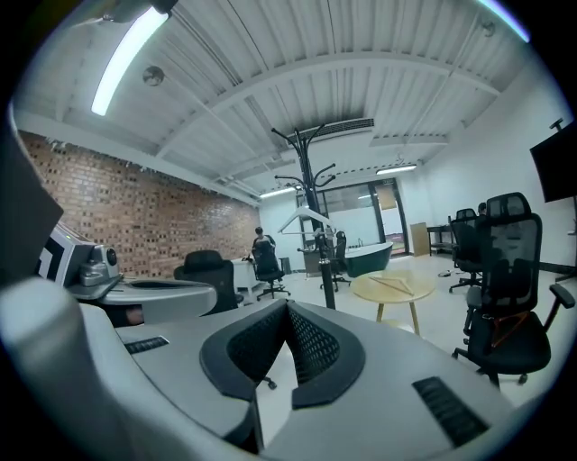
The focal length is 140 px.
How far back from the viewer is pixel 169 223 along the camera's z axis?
227.9cm

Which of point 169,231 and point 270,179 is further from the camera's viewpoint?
point 270,179

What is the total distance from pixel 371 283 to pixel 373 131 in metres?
2.946

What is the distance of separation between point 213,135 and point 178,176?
1226 millimetres

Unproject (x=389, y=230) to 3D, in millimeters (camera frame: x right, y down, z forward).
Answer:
(4394, 112, 4941)

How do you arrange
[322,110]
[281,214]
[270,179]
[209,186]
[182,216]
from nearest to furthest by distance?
1. [322,110]
2. [182,216]
3. [209,186]
4. [270,179]
5. [281,214]

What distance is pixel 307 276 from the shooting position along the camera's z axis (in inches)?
181.04

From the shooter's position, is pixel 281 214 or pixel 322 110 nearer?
pixel 322 110

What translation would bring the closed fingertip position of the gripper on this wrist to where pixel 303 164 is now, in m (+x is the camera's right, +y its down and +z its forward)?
(0.128, -0.469, 0.727)

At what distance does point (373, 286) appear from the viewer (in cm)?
101.2

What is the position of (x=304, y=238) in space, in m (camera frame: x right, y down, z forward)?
(0.842, 0.426, 5.839)

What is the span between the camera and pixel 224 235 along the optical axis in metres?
3.885

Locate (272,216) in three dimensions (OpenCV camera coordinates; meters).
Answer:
(-0.549, -0.538, 6.191)

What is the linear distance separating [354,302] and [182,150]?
494.2 cm

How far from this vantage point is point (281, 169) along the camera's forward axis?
4.289 meters

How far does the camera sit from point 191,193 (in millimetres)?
2908

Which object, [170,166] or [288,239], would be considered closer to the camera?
[170,166]

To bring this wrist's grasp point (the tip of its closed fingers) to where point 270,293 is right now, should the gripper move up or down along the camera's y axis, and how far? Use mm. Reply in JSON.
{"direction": "down", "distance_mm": 1753}

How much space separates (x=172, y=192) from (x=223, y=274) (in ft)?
7.835

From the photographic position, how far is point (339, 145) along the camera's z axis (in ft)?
8.688

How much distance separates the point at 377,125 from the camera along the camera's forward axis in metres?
2.404

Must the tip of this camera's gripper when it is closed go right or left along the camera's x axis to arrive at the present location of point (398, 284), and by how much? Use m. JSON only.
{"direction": "right", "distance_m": 0.975}

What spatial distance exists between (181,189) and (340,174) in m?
5.435

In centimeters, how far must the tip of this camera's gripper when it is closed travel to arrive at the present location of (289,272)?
583.8

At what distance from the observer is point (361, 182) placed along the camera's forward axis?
5293mm

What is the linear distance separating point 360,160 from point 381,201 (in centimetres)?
215.9

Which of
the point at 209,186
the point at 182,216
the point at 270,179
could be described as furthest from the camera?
the point at 270,179
